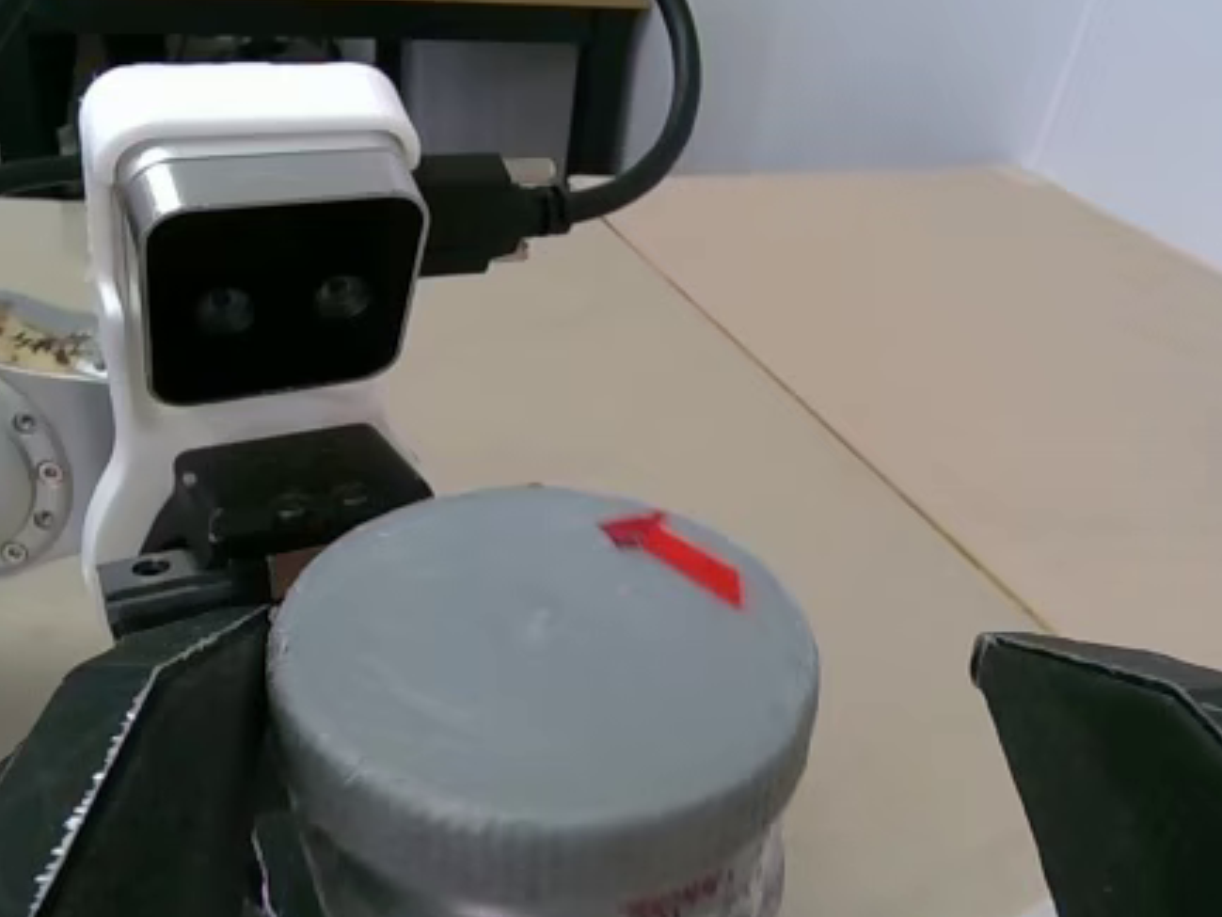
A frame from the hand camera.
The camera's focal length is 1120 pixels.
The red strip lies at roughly 114 millimeters from the camera.
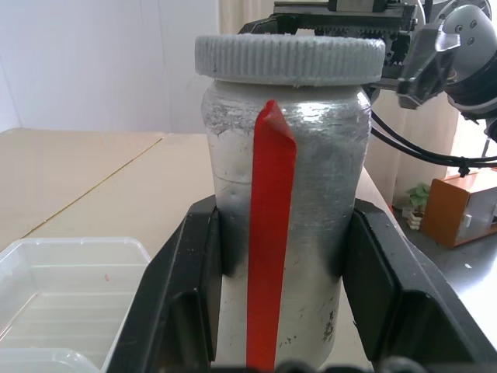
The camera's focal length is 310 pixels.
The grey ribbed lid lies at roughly 61 millimeters from the camera.
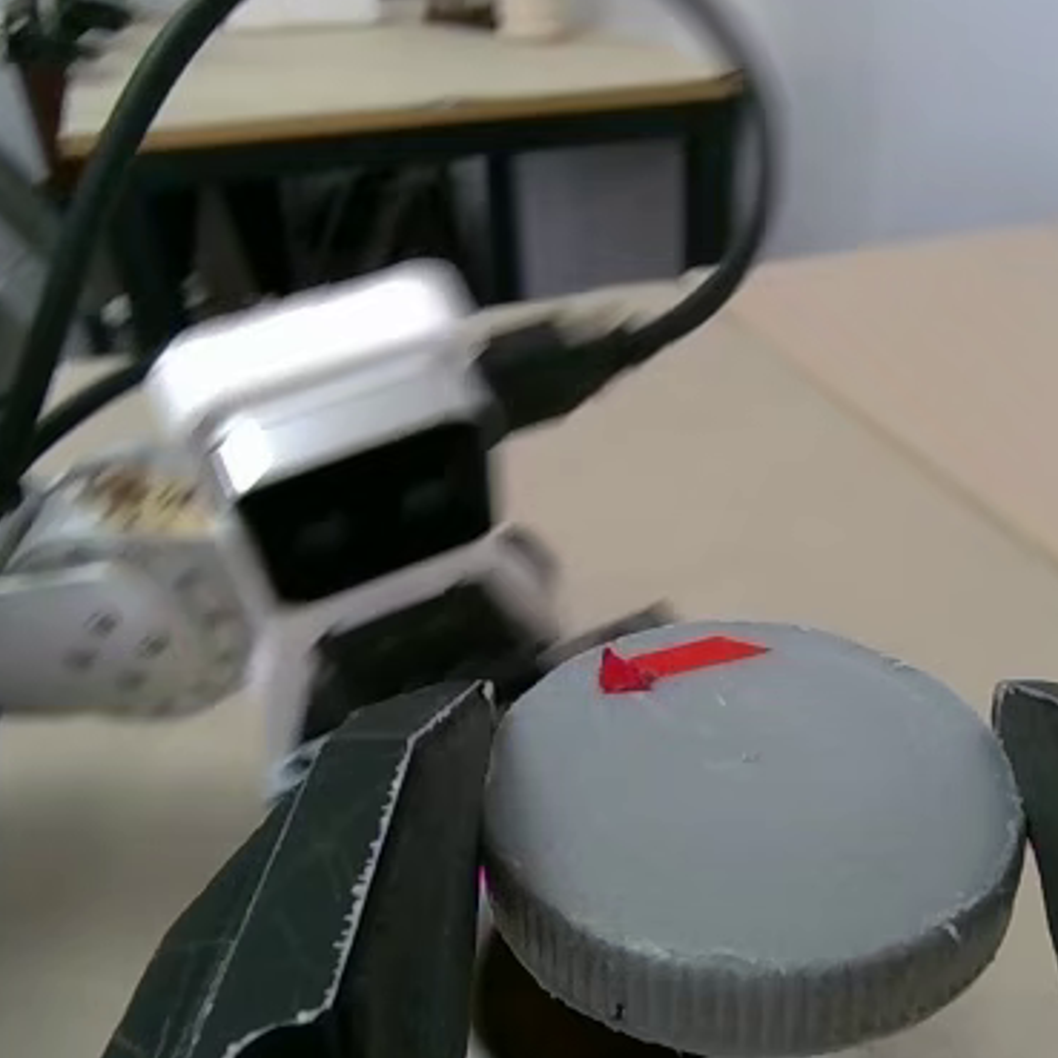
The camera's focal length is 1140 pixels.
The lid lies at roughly 94 millimeters from the camera.
